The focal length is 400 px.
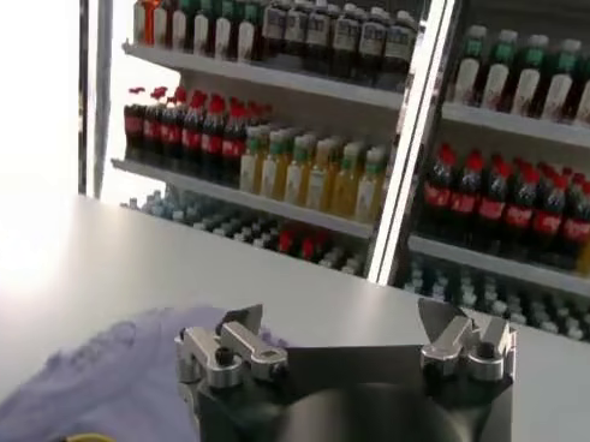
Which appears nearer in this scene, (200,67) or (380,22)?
(380,22)

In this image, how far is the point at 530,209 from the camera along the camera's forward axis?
95.3cm

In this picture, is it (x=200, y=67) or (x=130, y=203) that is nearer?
(x=200, y=67)

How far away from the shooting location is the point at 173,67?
5.088 feet

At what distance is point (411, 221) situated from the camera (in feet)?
3.45

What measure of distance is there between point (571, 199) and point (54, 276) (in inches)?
41.97

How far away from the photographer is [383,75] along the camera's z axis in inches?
41.95

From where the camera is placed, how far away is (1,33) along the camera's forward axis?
2220 millimetres

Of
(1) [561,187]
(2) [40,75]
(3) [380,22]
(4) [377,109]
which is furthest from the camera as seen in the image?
(2) [40,75]

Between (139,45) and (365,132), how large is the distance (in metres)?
0.75

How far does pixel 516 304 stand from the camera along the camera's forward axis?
1.07 metres

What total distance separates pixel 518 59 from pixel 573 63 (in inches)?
4.89

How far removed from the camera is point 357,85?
1035 mm

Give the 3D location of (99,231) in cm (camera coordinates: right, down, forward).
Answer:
(-28.8, 1.5, 61.8)

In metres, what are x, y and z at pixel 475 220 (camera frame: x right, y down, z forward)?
(0.477, -0.002, 1.013)

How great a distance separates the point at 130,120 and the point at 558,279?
4.330 ft

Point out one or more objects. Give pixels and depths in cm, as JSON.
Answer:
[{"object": "counter", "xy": [53, 270], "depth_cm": 49.3}, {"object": "lavender T-shirt", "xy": [113, 377], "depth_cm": 34.1}]

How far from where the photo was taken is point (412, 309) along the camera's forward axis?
1.712 ft
